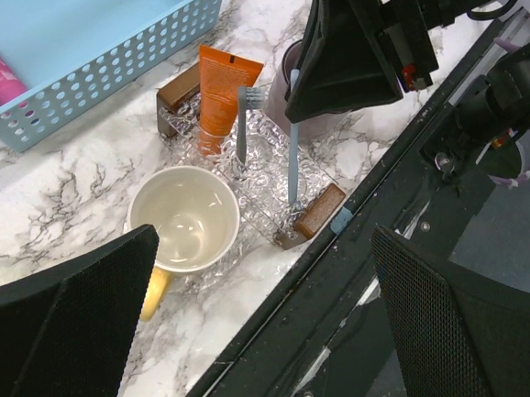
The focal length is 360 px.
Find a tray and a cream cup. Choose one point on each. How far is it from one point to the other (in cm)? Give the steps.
Tray: pixel (78, 30), depth: about 39.5 cm
Cream cup: pixel (188, 203), depth: about 33.1 cm
Gap in the image plane: about 23.5 cm
Depth gap = 39.5 - 33.1 = 6.4 cm
Distance = sqrt(gap in the image plane^2 + depth gap^2) = sqrt(23.5^2 + 6.4^2) = 24.4 cm
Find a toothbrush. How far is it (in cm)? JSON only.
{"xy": [251, 97], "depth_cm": 21.9}
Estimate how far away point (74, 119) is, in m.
0.37
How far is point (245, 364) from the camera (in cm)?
34.4
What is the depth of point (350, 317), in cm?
38.6
